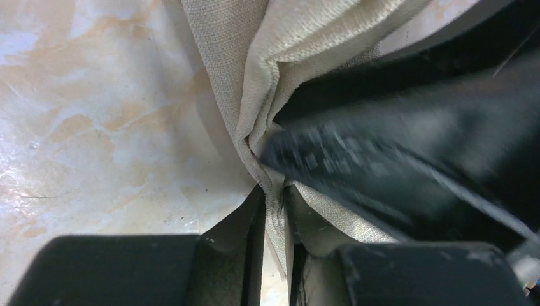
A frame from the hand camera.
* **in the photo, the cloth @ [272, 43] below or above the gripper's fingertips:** Above.
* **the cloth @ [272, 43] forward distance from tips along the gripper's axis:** 1 centimeter.
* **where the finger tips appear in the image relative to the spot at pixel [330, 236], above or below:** Above.
